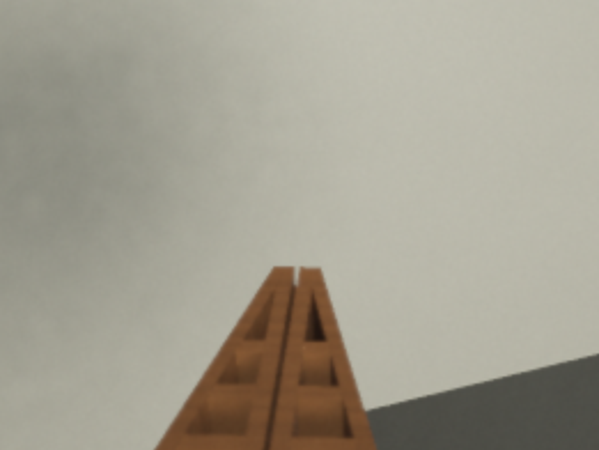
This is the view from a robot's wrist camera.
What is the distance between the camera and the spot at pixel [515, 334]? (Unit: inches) Approximately 16.7 inches.
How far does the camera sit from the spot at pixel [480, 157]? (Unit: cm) Roughly 37.8 centimeters.
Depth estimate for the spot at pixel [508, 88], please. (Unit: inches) Roughly 14.3 inches from the viewpoint.
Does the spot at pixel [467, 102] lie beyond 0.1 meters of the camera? Yep
